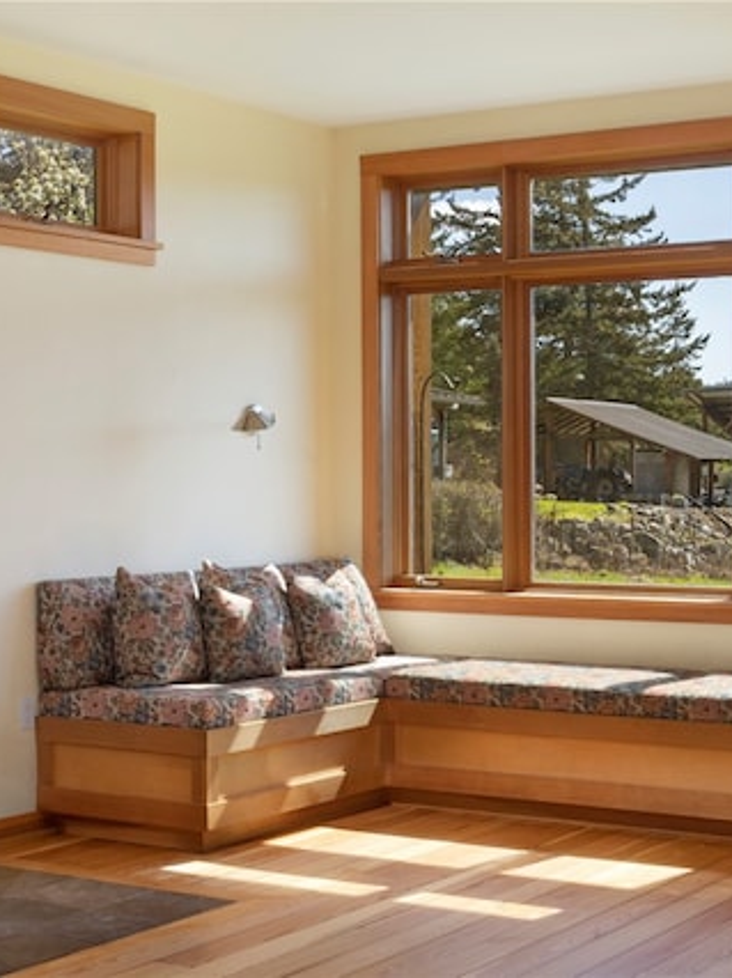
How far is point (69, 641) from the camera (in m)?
6.04
